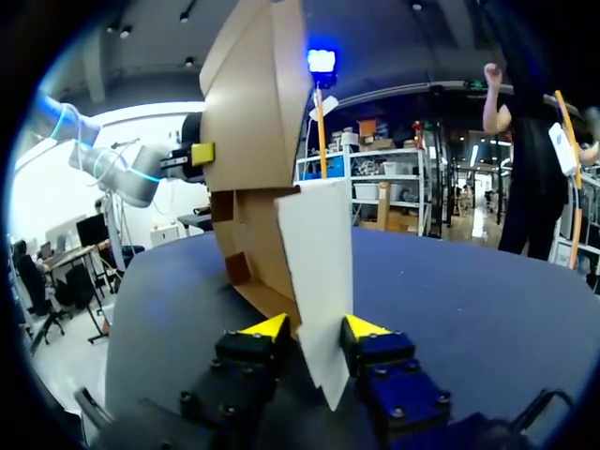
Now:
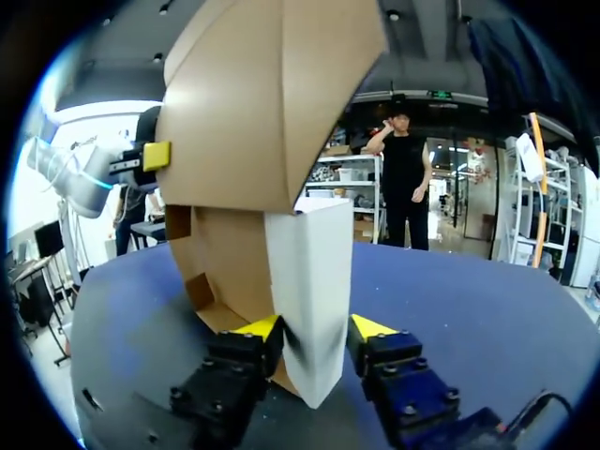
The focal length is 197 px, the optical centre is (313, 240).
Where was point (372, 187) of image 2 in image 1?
[417, 182]
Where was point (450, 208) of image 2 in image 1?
[495, 205]
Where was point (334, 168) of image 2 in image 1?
[379, 162]
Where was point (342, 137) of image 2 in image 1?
[385, 131]
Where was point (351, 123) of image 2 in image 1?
[392, 116]
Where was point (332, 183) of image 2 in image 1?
[377, 177]
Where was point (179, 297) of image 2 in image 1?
[220, 275]
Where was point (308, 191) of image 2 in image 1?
[354, 185]
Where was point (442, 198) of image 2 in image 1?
[487, 194]
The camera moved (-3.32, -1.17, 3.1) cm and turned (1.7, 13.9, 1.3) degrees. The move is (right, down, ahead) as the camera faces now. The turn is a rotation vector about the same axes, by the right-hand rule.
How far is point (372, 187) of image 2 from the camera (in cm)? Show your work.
In image 1: (417, 182)
Lens distortion: too large to triangulate
Estimated depth ≈ 253.4 cm
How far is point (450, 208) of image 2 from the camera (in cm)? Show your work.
In image 1: (495, 205)
Lens distortion: too large to triangulate
Estimated depth ≈ 392.7 cm
